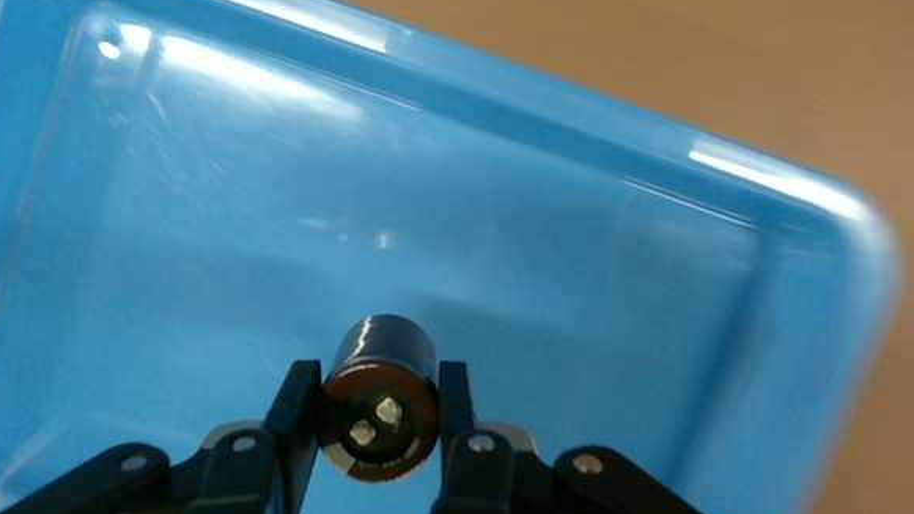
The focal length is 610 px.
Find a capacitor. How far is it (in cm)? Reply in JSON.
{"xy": [381, 398], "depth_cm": 13.9}
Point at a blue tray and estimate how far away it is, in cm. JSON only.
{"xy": [192, 165], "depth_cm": 23.4}
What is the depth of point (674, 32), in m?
0.233
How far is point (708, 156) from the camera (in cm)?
20.4
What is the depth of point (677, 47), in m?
0.234
